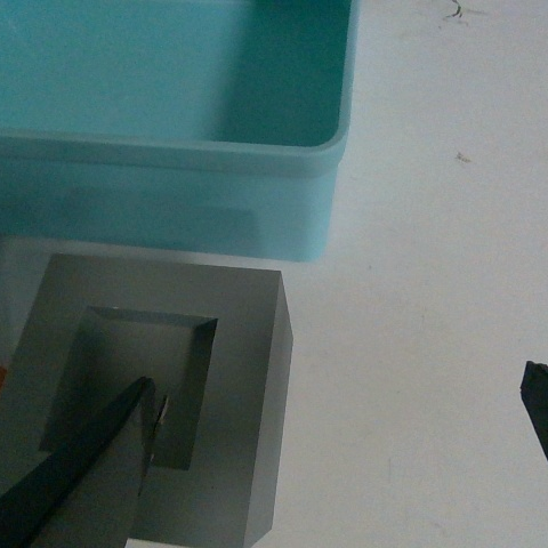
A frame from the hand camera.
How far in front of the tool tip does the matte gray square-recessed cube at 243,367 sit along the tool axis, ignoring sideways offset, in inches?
1.6
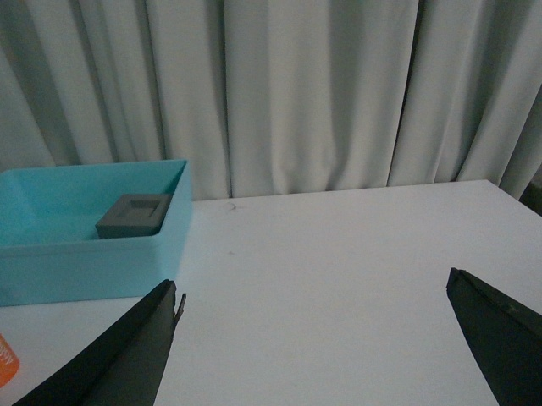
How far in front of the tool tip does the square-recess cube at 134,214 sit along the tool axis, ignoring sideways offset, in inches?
13.5
